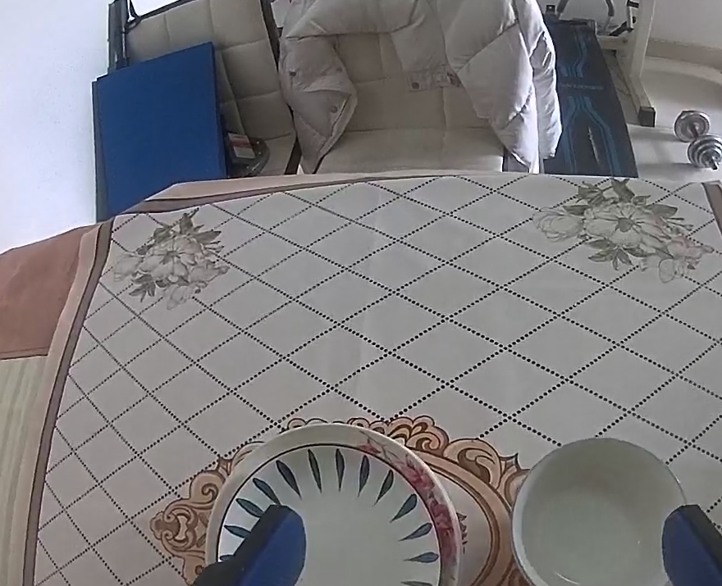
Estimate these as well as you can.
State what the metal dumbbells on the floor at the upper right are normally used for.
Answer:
Strength training
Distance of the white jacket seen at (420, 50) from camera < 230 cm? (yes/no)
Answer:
Yes.
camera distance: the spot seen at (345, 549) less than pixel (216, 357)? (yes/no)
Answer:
Yes.
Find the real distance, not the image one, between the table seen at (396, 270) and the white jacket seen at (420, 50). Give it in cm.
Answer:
About 66.1 cm.
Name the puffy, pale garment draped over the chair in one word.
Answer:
Jacket
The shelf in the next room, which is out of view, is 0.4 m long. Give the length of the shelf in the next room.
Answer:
0.4 m
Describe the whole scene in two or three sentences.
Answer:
A table with a patterned, floral cloth fills most of the view, with two pieces of tableware near the front and blue-tipped gripper fingers at the bottom edge. Behind it are padded chairs, one with clothing draped over it, and a flat blue object leaning at the left. Some exercise equipment is on the floor at the upper right.
